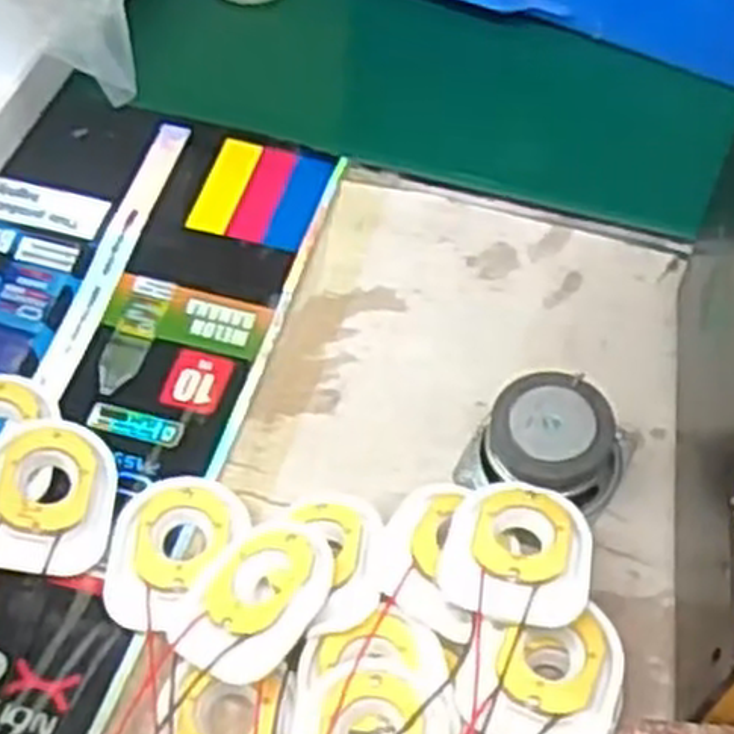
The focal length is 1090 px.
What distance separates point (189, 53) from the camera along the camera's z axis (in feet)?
1.900

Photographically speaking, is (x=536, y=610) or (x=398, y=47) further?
(x=398, y=47)

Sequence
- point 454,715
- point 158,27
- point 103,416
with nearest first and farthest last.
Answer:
point 454,715 < point 103,416 < point 158,27

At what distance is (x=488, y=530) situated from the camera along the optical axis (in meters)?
0.371

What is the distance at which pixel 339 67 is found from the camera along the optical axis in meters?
0.611

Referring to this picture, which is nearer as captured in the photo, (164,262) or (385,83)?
(164,262)

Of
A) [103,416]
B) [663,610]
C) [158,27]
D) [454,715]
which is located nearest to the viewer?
[454,715]

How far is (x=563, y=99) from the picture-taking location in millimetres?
618

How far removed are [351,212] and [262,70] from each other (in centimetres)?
16.5

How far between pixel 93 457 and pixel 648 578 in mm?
206

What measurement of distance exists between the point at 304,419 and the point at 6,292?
13.8 centimetres

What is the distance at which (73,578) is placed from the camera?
0.388m

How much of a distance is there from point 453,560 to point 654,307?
15.0 centimetres

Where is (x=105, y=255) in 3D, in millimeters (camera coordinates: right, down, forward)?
(-110, -47, 468)

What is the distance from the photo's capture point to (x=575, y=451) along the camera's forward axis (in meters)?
0.384

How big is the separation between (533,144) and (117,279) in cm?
27.3

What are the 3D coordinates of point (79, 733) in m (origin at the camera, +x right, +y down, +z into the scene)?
(-0.093, 0.119, 0.356)

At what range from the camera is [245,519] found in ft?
1.301

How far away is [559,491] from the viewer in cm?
38.5

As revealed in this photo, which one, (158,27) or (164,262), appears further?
(158,27)

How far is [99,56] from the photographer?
44.0cm

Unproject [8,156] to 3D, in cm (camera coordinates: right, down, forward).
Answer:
(-15.7, -9.2, 49.3)

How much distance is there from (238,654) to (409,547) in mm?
67
